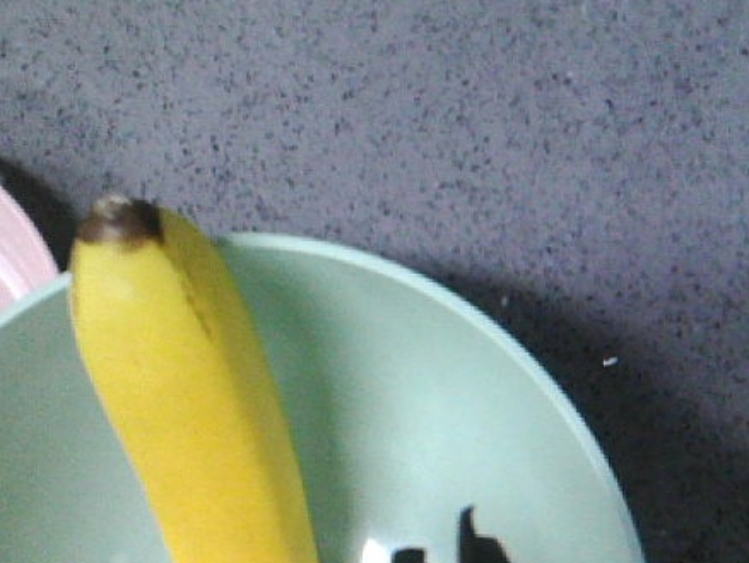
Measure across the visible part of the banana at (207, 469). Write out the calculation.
Real size ≈ 3.7 cm
Edge pixels: (145, 491), (289, 441)
Size in the image = √((289 - 145)² + (491 - 441)²) = 152 px
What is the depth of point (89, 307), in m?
0.180
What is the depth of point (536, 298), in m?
0.293
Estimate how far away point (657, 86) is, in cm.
30.0
